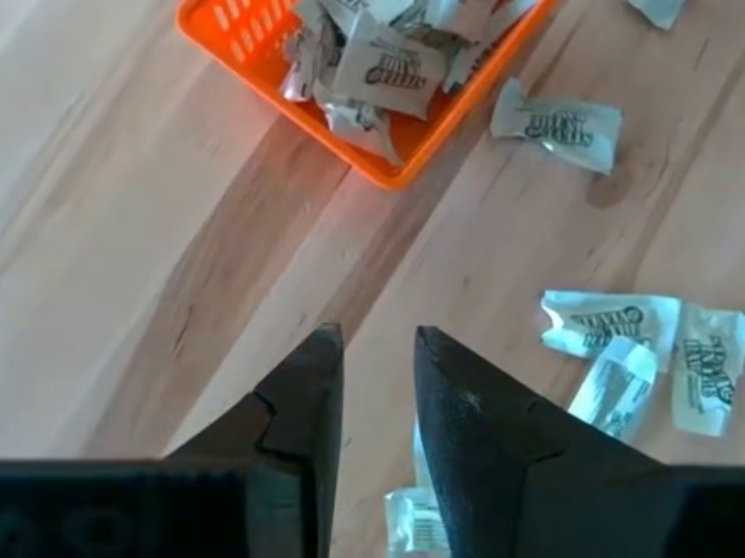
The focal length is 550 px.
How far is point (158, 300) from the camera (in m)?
0.254
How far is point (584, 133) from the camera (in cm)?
26.3
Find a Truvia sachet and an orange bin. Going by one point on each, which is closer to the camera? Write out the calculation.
Truvia sachet: at (572, 126), depth ~ 26.3 cm
Orange bin: at (236, 17), depth ~ 23.6 cm
Compare the depths: 23.6 < 26.3
Closer to the camera: orange bin
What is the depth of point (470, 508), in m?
0.077
